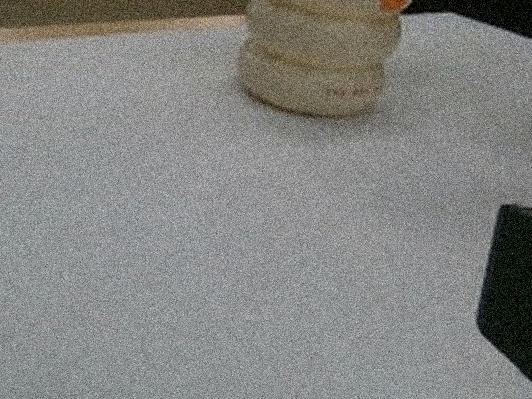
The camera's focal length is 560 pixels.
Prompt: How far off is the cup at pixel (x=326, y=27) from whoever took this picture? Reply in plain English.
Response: Close to 351 mm.

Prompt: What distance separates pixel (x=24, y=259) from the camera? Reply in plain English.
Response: The camera is 206 mm from pixel (x=24, y=259).

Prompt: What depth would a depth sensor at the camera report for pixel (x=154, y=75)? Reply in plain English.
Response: Maybe 401 mm.

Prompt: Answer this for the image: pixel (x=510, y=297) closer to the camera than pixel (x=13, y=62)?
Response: Yes

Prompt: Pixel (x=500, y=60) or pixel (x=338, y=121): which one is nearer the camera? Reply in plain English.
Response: Looks like pixel (x=338, y=121).

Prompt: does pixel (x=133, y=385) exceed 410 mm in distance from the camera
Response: No

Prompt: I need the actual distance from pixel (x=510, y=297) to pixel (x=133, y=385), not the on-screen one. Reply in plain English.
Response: Around 114 mm, point to point.

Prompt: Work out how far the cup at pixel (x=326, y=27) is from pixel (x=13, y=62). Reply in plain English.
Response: Around 214 mm, point to point.

